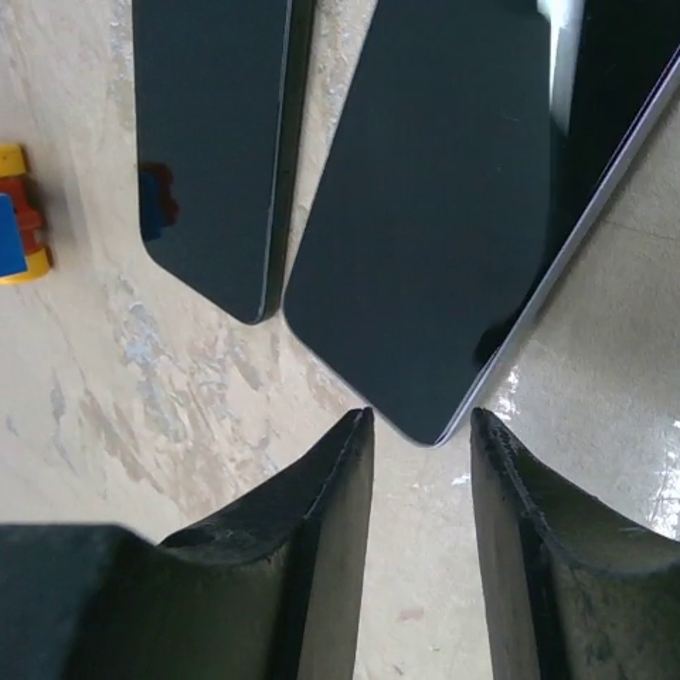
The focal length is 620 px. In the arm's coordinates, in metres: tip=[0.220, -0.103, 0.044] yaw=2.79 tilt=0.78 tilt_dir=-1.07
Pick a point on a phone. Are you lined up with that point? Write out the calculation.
Phone: pixel (510, 91)
Where the gripper would land if lowered straight down: (494, 405)
Gap right in the picture: about 0.007 m
Gap up in the picture: about 0.082 m
Picture right, in the arm's axes = (cos(yaw), sin(yaw)) = (cos(2.79), sin(2.79)) = (-0.939, 0.344)
Picture up, in the arm's axes = (-sin(yaw), cos(yaw)) = (-0.344, -0.939)
Move = gap right * picture right + gap up * picture up = 0.007 * (-0.939, 0.344) + 0.082 * (-0.344, -0.939) = (-0.035, -0.075) m
Target = tip + move = (0.220, -0.103) + (-0.035, -0.075) = (0.185, -0.178) m
Length of the move = sqrt((-0.035)^2 + (-0.075)^2) = 0.083 m
Lined up (within 0.02 m)? 0.083 >= 0.02, so no
